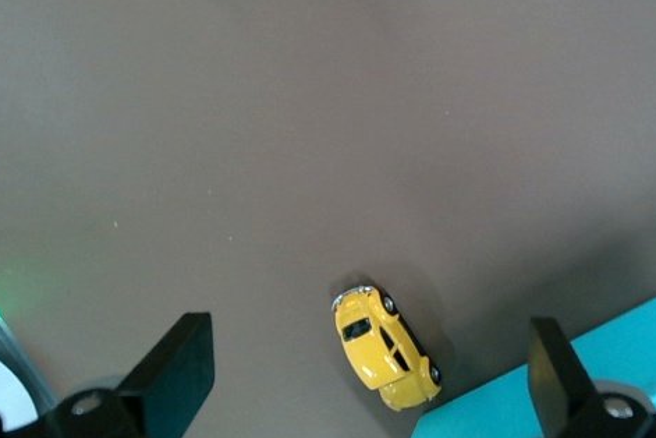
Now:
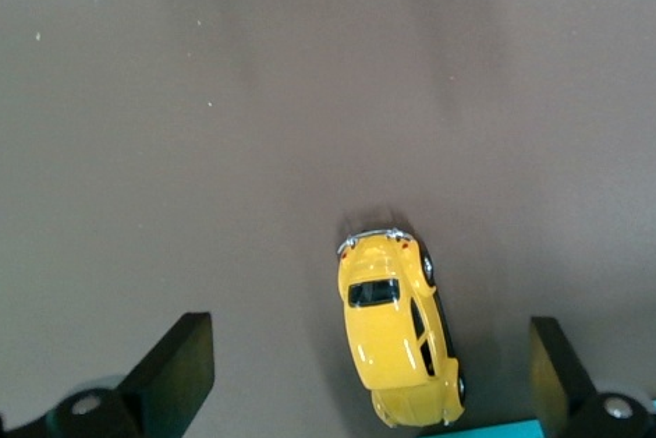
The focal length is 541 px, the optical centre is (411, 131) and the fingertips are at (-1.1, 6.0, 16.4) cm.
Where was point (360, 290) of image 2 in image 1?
[349, 330]
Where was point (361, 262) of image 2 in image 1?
[346, 312]
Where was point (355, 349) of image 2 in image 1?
[359, 367]
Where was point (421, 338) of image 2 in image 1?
[392, 349]
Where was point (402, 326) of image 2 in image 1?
[378, 345]
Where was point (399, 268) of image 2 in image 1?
[368, 310]
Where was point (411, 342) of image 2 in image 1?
[386, 353]
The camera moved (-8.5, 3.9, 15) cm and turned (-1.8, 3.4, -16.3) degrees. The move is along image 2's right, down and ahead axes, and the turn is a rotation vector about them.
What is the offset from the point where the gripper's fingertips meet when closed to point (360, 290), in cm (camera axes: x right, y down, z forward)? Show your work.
Match in image 1: (349, 330)
Lens distortion: small
Corrected for the turn = (349, 330) rotated by (1.8, -3.4, 16.3) degrees = (266, 283)
Parallax in x = 266 - 360 = -94 px
Pixels from centre = 266 - 411 = -145 px
Depth = (focal length · move right - pixels from centre · move ahead) / parallax = (541 · (-8.5) - (-145) · 15) / (-94) = (-4598.5 - (-2175)) / (-94) = -2423.5 / (-94) = 25.8 cm
Right of the camera = (x - centre x) · depth / focal length = (360 - 411) · 25.8 / 541 = -2.4 cm
Down from the camera = (y - centre y) · depth / focal length = (290 - 131) · 25.8 / 541 = 7.6 cm
Offset = (right, down, depth) - fingertips = (-2.4, 7.6, 25.8) - (-1.1, 6.0, 16.4) = (-1.3, 1.6, 9.4) cm
Is that point where the fingertips would close? no
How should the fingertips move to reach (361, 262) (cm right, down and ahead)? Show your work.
Match in image 1: (346, 312)
Lens distortion: small
Corrected for the turn = (346, 312) rotated by (1.8, -3.4, 16.3) degrees = (268, 265)
Parallax in x = 268 - 361 = -93 px
Pixels from centre = 268 - 411 = -143 px
Depth = (focal length · move right - pixels from centre · move ahead) / parallax = (541 · (-8.5) - (-143) · 15) / (-93) = (-4598.5 - (-2145)) / (-93) = -2453.5 / (-93) = 26.4 cm
Right of the camera = (x - centre x) · depth / focal length = (361 - 411) · 26.4 / 541 = -2.4 cm
Down from the camera = (y - centre y) · depth / focal length = (262 - 131) · 26.4 / 541 = 6.4 cm
Offset = (right, down, depth) - fingertips = (-2.4, 6.4, 26.4) - (-1.1, 6.0, 16.4) = (-1.3, 0.4, 10.0) cm
Is that point where the fingertips would close? no
